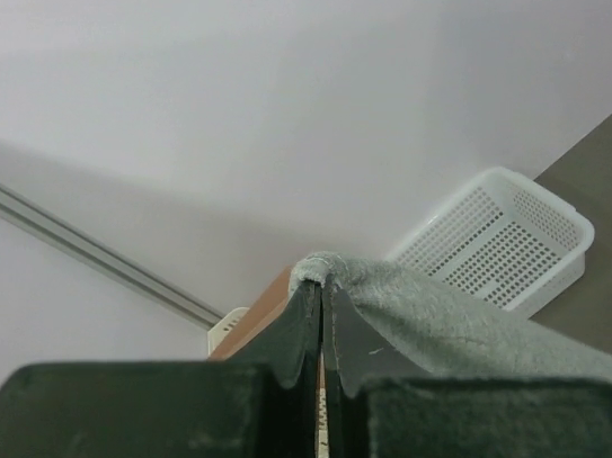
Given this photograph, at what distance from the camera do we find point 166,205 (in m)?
0.711

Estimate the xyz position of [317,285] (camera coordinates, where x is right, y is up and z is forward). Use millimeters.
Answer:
(3, -17, 133)

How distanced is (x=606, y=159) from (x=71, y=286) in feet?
2.940

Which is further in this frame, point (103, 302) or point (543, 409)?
point (103, 302)

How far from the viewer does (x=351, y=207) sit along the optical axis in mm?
783

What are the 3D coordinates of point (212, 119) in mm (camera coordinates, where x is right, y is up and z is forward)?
(-139, 163, 659)

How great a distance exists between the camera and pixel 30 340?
532 millimetres

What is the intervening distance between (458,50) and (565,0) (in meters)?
0.187

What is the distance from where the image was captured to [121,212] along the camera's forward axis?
70.1cm

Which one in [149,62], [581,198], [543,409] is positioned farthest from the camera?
[581,198]

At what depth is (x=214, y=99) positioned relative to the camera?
645 millimetres

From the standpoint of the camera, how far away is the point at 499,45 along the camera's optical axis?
2.256 ft

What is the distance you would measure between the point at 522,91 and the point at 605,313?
0.383m

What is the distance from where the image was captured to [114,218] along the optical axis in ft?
2.311

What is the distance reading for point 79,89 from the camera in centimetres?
60.2

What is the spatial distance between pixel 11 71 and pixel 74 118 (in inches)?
3.48

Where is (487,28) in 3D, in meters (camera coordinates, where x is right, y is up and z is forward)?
(0.282, 0.312, 0.670)

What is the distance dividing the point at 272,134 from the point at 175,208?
7.78 inches

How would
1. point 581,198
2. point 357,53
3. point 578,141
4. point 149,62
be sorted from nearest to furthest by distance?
point 149,62 < point 357,53 < point 581,198 < point 578,141

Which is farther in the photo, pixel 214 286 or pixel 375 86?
pixel 214 286

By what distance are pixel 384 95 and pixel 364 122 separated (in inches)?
2.05

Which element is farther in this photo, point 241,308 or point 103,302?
point 241,308

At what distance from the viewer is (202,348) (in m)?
0.768
